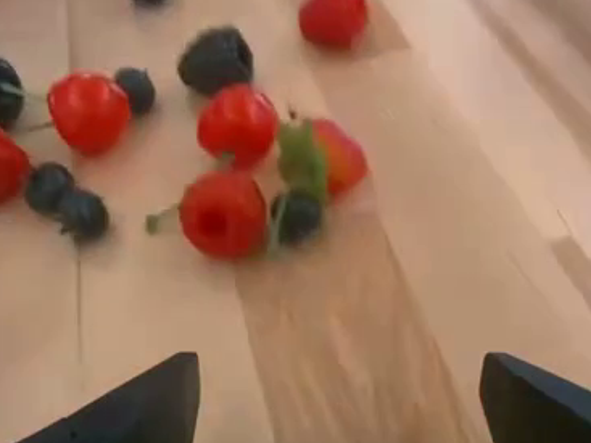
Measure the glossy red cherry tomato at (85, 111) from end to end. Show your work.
True size ≈ 2.4 cm
Edge pixels: (61, 136), (113, 84)
Size in the image = √((113 - 61)² + (136 - 84)²) = 74 px
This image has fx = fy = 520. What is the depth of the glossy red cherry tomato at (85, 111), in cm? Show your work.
Distance = focal length · true size / size in the image = 520 · 2.4 / 74 = 16.9 cm
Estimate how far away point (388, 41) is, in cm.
20.7
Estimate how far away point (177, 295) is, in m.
0.143
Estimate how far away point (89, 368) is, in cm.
13.2
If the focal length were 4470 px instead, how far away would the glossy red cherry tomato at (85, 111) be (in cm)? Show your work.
Distance = focal length · true size / size in the image = 4470 · 2.4 / 74 = 145.0 cm
